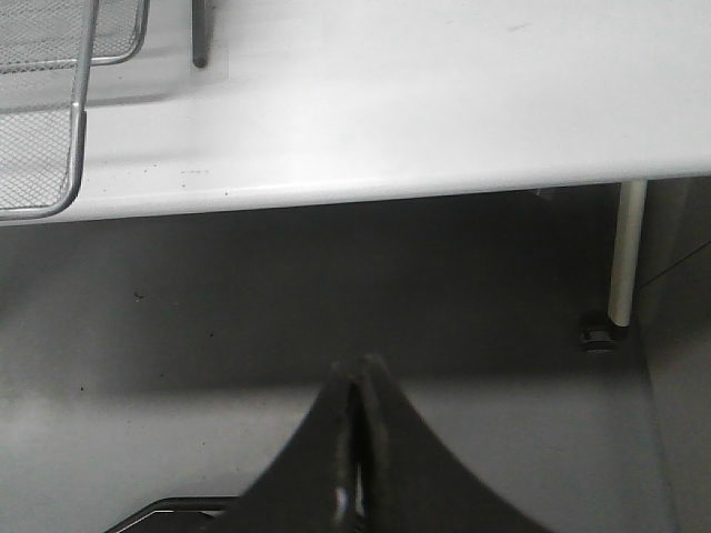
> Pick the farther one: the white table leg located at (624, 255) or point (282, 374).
point (282, 374)
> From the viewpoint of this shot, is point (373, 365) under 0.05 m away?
nope
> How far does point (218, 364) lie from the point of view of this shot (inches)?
44.2 in
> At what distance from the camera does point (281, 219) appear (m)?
1.198 m
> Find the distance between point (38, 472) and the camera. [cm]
109.2 cm
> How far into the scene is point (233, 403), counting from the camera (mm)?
1095 mm
